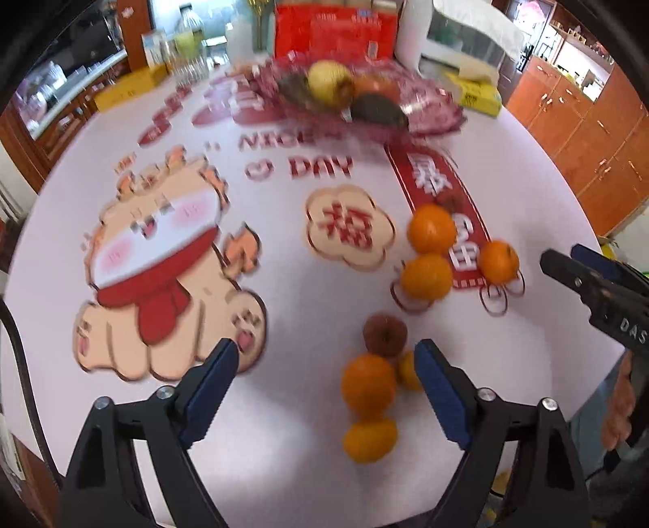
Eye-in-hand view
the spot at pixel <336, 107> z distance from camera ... 27.3 cm
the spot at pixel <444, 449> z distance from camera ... 14.4 cm
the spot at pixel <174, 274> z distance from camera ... 18.4 cm
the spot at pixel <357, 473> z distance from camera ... 13.5 cm
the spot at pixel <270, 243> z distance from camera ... 20.4 cm
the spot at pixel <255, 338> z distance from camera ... 17.1 cm
